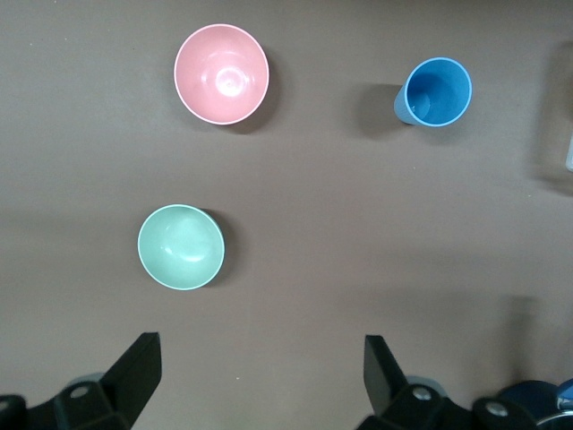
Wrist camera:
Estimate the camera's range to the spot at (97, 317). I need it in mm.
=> 616 mm
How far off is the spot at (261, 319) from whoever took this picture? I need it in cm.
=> 60.1 cm
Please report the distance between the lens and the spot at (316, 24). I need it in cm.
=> 52.2 cm
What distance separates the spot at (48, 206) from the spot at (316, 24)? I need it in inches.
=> 21.0 in
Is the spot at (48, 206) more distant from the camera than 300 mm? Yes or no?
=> Yes
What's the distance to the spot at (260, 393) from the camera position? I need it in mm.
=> 624 mm
